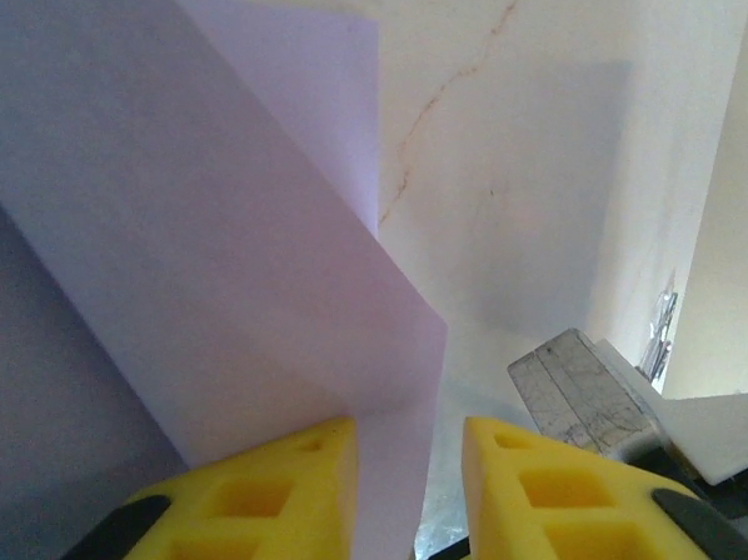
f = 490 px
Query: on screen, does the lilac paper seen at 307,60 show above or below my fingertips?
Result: Above
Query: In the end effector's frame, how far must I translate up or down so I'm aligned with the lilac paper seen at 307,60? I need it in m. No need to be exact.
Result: Up by 0.07 metres
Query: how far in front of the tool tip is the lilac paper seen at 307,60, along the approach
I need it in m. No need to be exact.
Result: 0.02 metres
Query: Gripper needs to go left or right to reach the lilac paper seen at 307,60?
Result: Left
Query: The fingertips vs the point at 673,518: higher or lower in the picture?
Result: Higher
